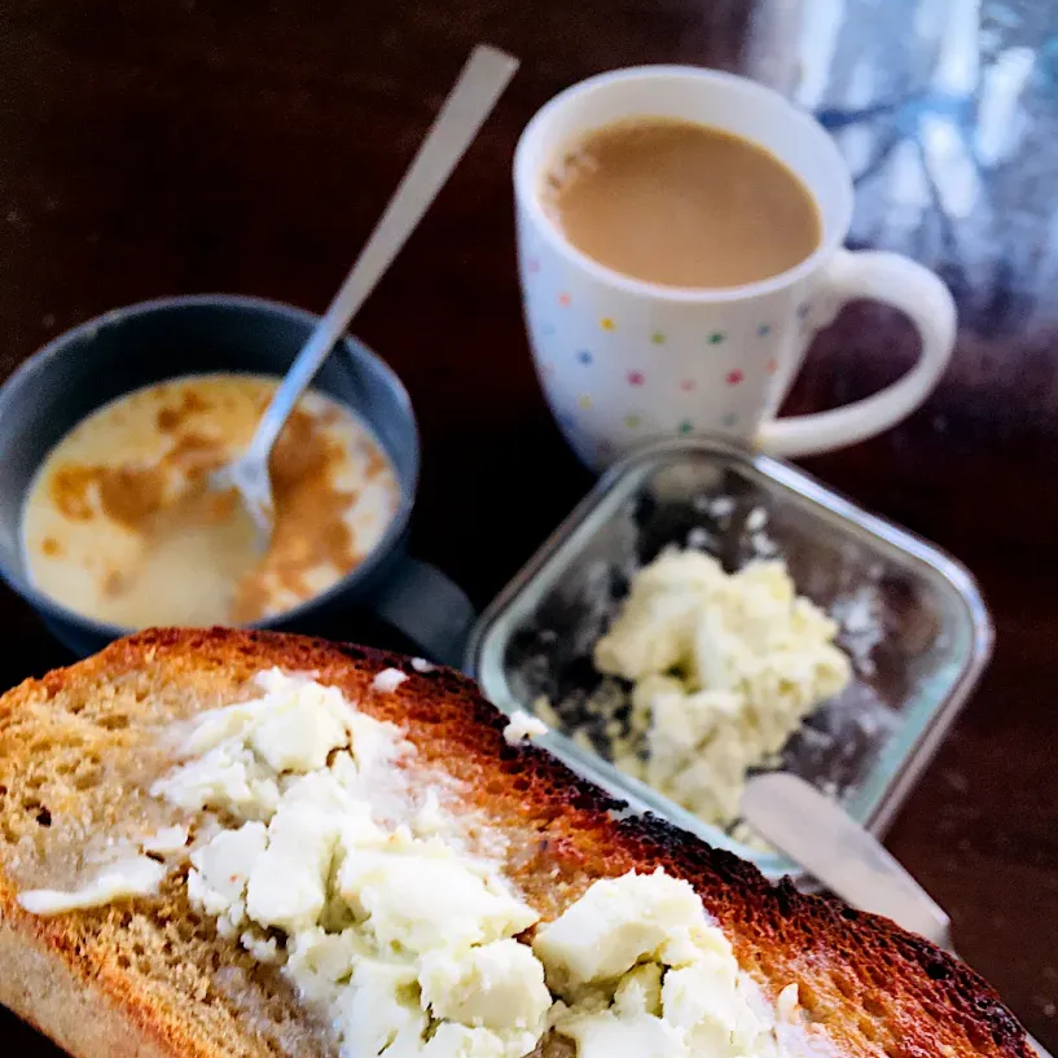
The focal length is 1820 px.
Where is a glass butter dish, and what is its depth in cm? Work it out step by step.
Position in the image: (741, 522)
Endpoints: (508, 587), (984, 661)
Span in pixels = sqrt((984 - 508)**2 + (661 - 587)**2) = 482 px
Real span ~ 12.6 cm
Distance = focal length * real span / span in pixels = 1820 * 12.6 / 482 = 47.6 cm
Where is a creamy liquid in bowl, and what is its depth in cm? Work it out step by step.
Position in the image: (184, 532)
Endpoints: (22, 532), (396, 479)
Span in pixels = sqrt((396 - 22)**2 + (532 - 479)**2) = 378 px
Real span ~ 9.7 cm
Distance = focal length * real span / span in pixels = 1820 * 9.7 / 378 = 46.7 cm
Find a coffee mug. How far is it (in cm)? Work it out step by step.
Position in the image: (703, 334)
Endpoints: (514, 179), (912, 411)
Span in pixels = sqrt((912 - 514)**2 + (411 - 179)**2) = 461 px
Real span ~ 12.1 cm
Distance = focal length * real span / span in pixels = 1820 * 12.1 / 461 = 47.8 cm
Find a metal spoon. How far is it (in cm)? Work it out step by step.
Position in the image: (367, 273)
Endpoints: (237, 497), (496, 49)
Span in pixels = sqrt((496 - 237)**2 + (497 - 49)**2) = 517 px
Real span ~ 13.7 cm
Distance = focal length * real span / span in pixels = 1820 * 13.7 / 517 = 48.2 cm
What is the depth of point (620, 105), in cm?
49.5
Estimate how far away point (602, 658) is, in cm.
47.5
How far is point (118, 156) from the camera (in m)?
0.551
